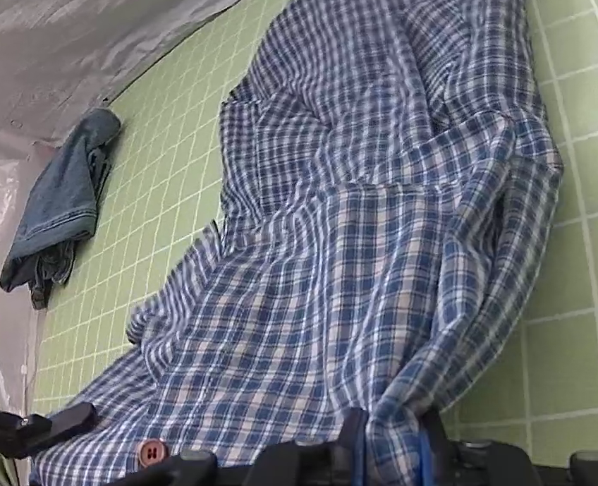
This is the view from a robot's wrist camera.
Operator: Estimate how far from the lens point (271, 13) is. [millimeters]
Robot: That's 581 mm.
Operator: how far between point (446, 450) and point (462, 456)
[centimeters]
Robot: It's about 0.5 cm.
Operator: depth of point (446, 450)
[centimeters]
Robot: Close to 9.8 cm.
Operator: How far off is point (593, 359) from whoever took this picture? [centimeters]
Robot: Roughly 20.9 cm.
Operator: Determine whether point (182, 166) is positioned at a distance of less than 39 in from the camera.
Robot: Yes
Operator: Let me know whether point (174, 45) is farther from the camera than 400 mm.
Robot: Yes
